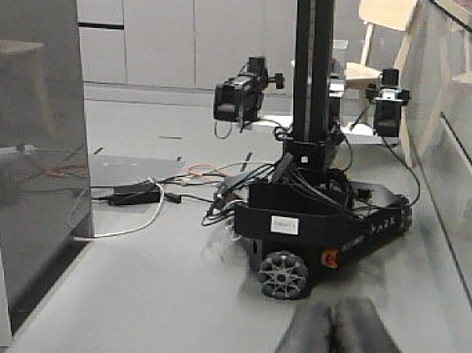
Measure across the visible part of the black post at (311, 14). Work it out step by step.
Actual size ≈ 10.7 cm
Endpoints: (298, 14), (332, 16)
Size in pixels = √((332 - 298)² + (16 - 14)²) = 34 px
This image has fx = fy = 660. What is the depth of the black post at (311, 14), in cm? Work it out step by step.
Distance = focal length · actual size / size in pixels = 660 · 10.7 / 34 = 207.7 cm
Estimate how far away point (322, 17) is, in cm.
202.8
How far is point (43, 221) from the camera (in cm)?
185.5
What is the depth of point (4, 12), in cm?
155.1
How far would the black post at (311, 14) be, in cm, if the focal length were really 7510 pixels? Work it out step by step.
Distance = focal length · actual size / size in pixels = 7510 · 10.7 / 34 = 2363.4 cm
